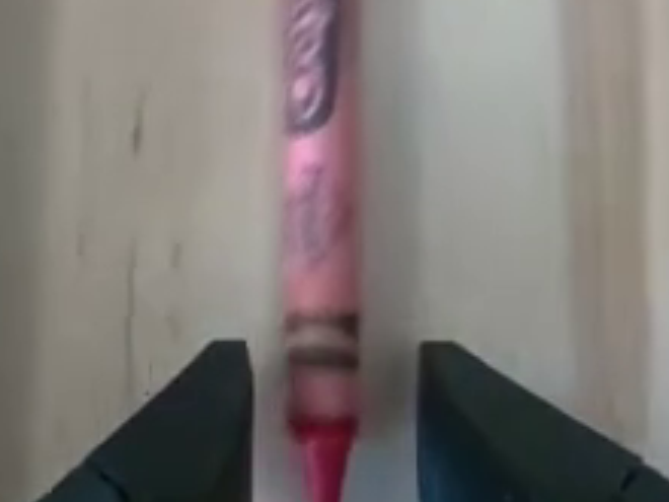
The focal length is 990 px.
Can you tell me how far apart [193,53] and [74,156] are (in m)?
0.018

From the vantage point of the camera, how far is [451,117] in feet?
0.379

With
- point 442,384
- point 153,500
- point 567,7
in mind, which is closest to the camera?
point 153,500

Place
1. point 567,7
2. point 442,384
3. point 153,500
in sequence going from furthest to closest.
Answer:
point 567,7
point 442,384
point 153,500

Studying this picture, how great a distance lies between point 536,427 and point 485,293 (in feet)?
0.107

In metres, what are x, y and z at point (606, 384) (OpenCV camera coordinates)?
(0.031, 0.015, 0.116)

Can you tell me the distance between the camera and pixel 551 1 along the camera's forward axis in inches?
4.65

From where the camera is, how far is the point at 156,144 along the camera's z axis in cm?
10.8

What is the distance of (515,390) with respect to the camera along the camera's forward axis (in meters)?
0.093

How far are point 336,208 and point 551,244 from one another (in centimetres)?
2.8

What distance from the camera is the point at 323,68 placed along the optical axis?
0.346 ft

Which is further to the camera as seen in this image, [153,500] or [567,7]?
[567,7]

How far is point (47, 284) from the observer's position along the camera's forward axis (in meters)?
0.105

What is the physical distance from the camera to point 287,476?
0.354 feet

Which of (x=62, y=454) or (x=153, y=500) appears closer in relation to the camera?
(x=153, y=500)

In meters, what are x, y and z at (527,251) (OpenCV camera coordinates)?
(0.022, 0.000, 0.116)

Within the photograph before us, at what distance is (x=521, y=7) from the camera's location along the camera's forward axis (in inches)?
4.63

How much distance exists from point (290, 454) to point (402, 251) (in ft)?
0.086

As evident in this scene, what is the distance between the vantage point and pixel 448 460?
9.1 centimetres

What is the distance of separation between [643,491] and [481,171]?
51mm

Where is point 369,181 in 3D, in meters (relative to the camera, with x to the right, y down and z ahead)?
(0.004, -0.008, 0.114)
